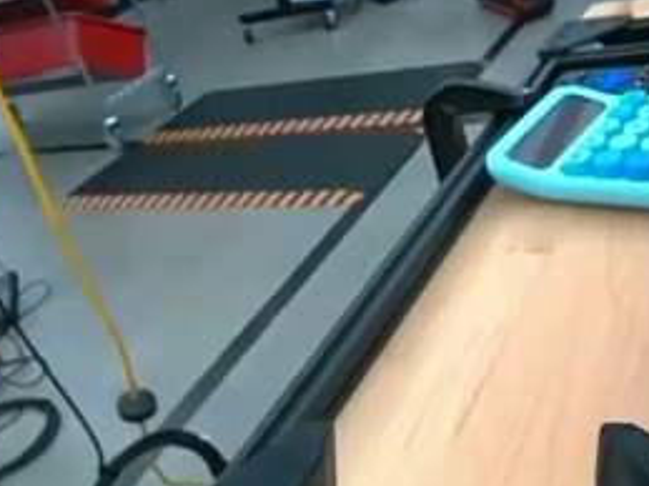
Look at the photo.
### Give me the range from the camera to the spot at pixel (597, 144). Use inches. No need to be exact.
18 in

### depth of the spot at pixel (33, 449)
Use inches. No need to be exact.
76 in

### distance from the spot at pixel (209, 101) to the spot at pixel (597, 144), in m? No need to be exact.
3.34 m

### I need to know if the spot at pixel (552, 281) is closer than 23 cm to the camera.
no

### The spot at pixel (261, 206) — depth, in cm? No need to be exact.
260 cm

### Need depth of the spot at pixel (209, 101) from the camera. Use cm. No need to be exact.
369 cm

